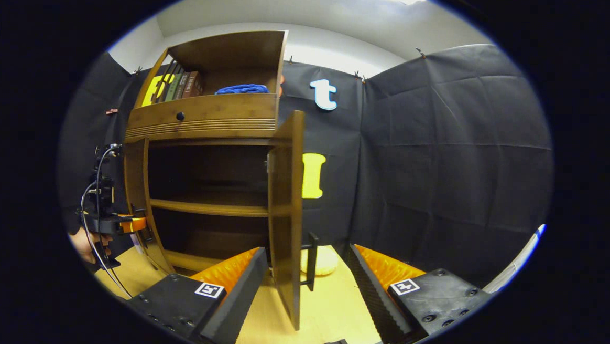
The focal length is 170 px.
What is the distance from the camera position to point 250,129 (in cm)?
42.3

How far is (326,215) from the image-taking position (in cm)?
117.3

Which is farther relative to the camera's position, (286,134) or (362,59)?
(362,59)

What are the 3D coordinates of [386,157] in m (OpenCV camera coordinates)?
(0.516, -0.102, 0.971)

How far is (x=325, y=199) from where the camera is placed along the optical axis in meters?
1.16

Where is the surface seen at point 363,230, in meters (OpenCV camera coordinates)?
(0.429, 0.487, 1.109)

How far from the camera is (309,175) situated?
1107 mm

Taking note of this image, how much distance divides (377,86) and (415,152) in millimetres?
676

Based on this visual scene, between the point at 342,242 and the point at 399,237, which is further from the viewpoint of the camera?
the point at 342,242

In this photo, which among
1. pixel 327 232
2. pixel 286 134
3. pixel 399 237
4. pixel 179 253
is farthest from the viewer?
pixel 327 232

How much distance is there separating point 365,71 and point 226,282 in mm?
1706

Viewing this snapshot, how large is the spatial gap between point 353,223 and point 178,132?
1.26m

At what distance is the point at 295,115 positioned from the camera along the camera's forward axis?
0.17 meters

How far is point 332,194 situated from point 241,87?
3.118 feet

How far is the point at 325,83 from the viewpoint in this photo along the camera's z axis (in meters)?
1.09

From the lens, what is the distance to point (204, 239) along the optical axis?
743 millimetres

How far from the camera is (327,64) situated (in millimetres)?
1110
